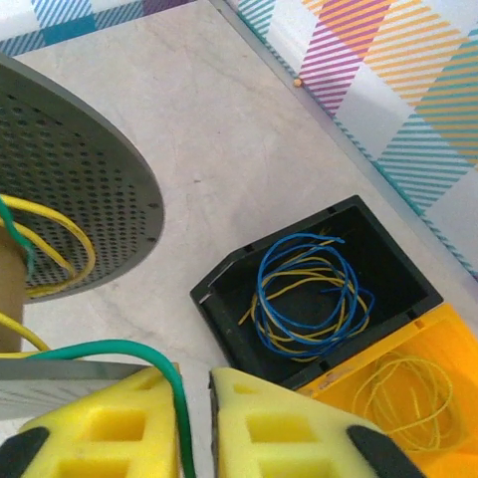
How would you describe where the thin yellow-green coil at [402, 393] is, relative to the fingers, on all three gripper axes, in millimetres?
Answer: right 190 millimeters, down 212 millimeters, forward 192 millimeters
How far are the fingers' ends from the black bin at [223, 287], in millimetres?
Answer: 288 millimeters
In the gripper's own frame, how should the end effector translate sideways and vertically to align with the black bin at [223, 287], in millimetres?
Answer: right 26 millimeters, down 136 millimeters
